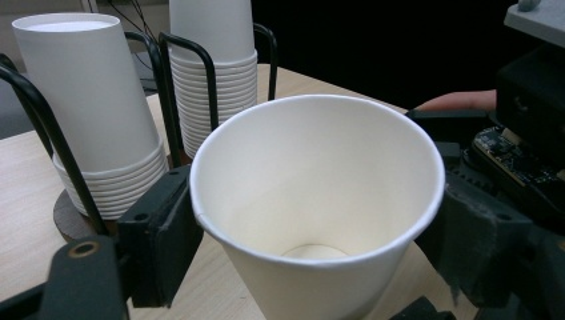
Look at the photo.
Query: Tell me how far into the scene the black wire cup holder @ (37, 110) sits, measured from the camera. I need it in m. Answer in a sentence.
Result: The black wire cup holder @ (37, 110) sits 0.143 meters from the camera.
